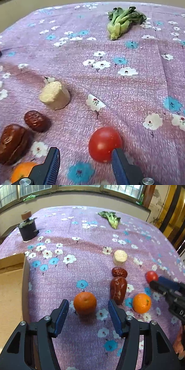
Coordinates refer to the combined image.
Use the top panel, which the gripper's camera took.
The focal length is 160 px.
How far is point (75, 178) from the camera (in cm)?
13.8
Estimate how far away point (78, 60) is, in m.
0.259
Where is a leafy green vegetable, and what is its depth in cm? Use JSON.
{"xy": [121, 21], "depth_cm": 29.6}
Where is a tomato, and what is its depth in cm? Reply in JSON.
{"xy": [105, 143], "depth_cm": 13.0}
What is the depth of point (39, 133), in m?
0.178
